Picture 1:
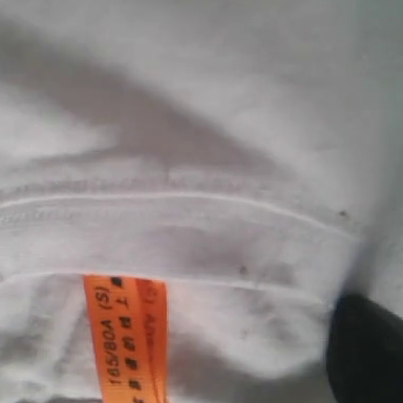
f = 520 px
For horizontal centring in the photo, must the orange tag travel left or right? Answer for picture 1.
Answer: right
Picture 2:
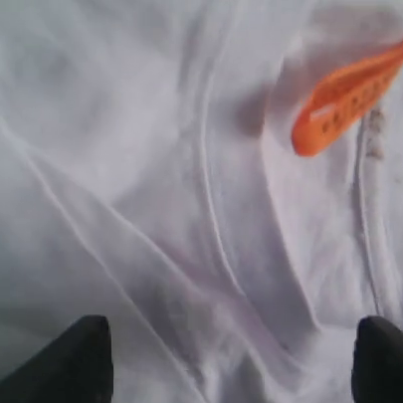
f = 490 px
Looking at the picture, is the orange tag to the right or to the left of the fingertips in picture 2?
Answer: right
